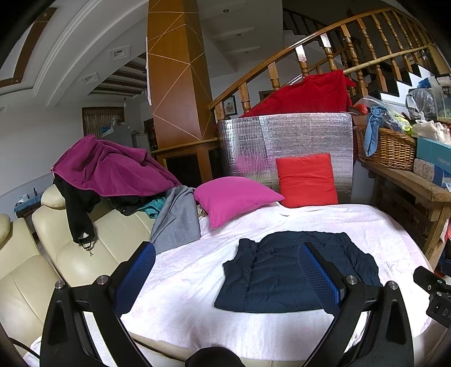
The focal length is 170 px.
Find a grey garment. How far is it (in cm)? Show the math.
Pixel: (177, 220)
Edges: (152, 226), (197, 209)
Apparent size = √((197 − 152)² + (226 − 209)²) = 48 px
True size ≈ 25.5 cm
Distance from the camera = focal length × true size / apparent size = 170 × 25.5 / 48 = 90.3 cm
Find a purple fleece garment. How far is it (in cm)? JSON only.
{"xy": [113, 169], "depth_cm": 66.6}
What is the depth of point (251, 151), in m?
1.225
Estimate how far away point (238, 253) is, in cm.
58.2
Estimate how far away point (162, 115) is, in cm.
109.8
